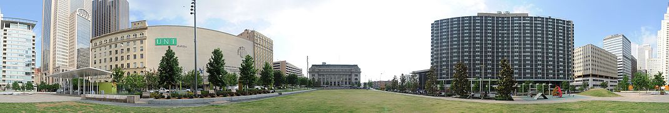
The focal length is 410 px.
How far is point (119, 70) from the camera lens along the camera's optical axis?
185ft

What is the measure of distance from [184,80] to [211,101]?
4179cm

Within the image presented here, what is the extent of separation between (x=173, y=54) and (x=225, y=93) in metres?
7.43

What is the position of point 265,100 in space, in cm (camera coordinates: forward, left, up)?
(3180, 538, -340)

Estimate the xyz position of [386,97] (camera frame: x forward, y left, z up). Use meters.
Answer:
(35.44, -4.53, -3.57)

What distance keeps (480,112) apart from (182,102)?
19677 millimetres

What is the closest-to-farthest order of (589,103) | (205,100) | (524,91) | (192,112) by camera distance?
1. (192,112)
2. (589,103)
3. (205,100)
4. (524,91)

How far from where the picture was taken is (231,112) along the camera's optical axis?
61.8 ft

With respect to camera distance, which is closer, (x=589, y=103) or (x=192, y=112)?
(x=192, y=112)

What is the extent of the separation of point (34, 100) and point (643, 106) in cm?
4010

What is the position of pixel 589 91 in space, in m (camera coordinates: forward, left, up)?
(52.84, -33.18, -4.59)

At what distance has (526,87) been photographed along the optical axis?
76562 millimetres

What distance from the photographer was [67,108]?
21.2m

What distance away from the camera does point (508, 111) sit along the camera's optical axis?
19.8 meters

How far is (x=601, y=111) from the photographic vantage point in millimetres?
19469

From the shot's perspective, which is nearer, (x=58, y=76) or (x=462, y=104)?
(x=462, y=104)

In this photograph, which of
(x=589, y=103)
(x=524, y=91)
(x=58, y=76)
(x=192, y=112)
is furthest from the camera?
(x=524, y=91)

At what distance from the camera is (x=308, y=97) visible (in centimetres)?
3697

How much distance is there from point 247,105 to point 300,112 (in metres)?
6.90

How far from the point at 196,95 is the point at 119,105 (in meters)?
8.72

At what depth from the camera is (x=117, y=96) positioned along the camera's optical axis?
29672mm

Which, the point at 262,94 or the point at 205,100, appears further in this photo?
the point at 262,94

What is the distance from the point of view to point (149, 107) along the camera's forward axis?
23.2 metres
